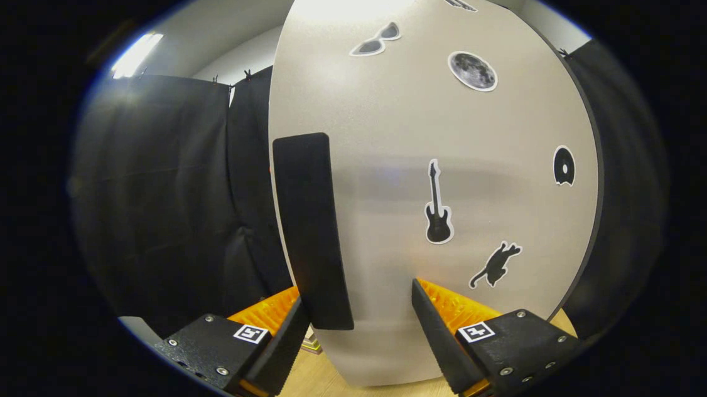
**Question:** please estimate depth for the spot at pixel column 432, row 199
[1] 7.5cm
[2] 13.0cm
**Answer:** 2

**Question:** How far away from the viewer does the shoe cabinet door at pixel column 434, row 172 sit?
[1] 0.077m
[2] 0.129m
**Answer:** 2

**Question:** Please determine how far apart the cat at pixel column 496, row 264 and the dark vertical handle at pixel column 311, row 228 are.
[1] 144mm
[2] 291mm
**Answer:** 1

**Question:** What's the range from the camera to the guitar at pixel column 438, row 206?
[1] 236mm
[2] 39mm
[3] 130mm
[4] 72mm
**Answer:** 3

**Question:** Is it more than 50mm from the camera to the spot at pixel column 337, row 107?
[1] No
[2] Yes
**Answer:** 2

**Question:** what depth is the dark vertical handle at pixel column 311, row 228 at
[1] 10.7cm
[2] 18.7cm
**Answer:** 1

